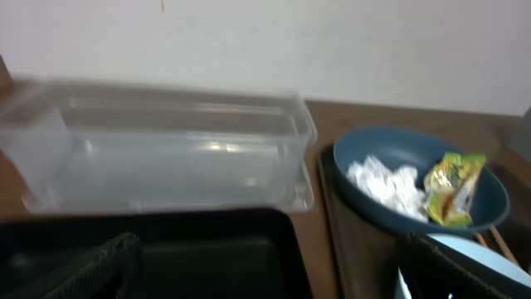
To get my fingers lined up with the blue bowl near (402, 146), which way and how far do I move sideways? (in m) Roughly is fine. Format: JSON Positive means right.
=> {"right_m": 0.21}
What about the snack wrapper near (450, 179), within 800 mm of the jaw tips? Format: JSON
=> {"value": true}
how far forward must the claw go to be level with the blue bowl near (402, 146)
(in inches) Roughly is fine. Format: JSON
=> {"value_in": 12}
